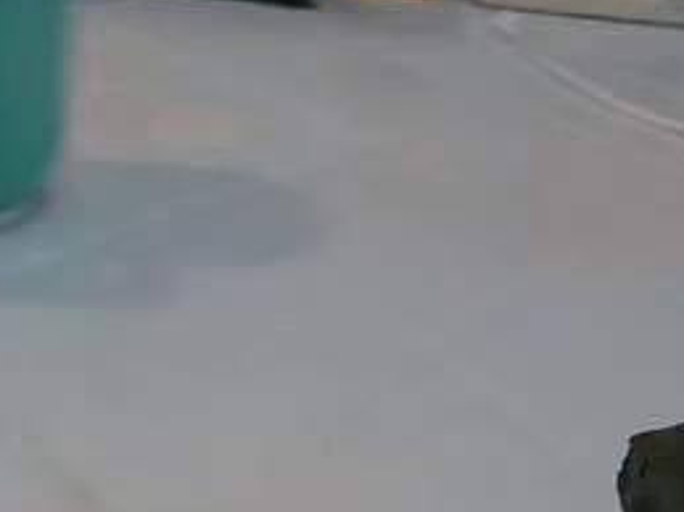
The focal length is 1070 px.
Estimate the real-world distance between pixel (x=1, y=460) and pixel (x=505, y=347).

Approximately 5.6 in

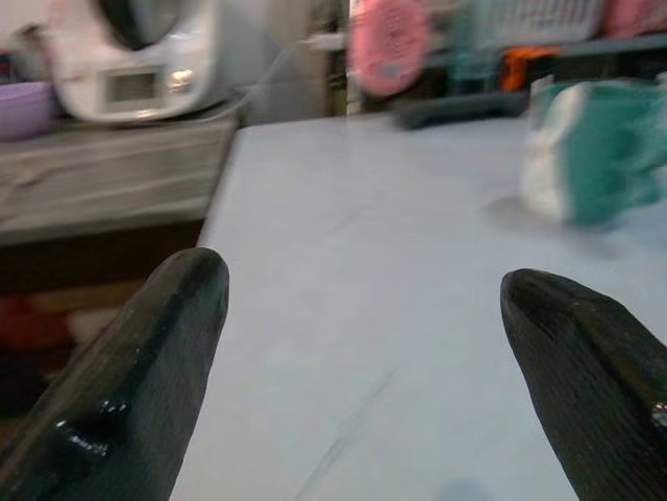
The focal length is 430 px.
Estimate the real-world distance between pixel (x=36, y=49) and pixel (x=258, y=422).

Approximately 41.8 in

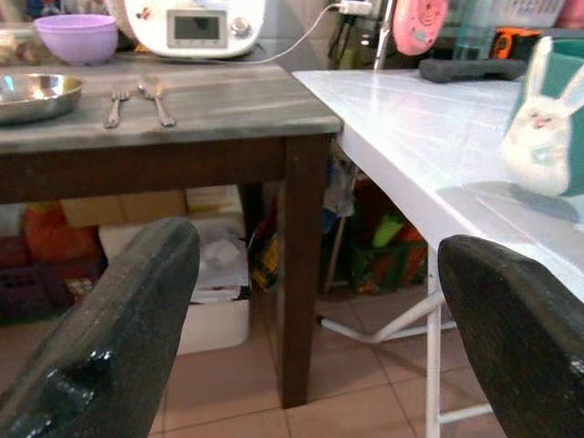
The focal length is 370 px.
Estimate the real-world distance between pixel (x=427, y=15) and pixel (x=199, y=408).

Approximately 39.6 in

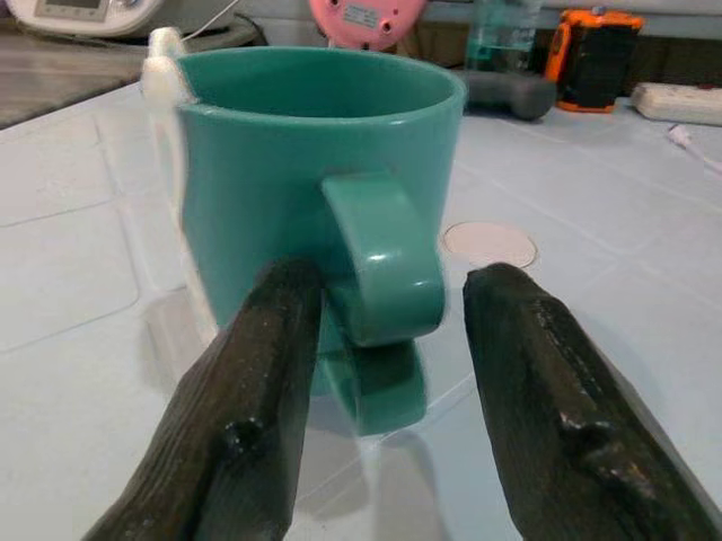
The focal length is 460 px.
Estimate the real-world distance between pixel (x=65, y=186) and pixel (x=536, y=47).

Approximately 18.0 in

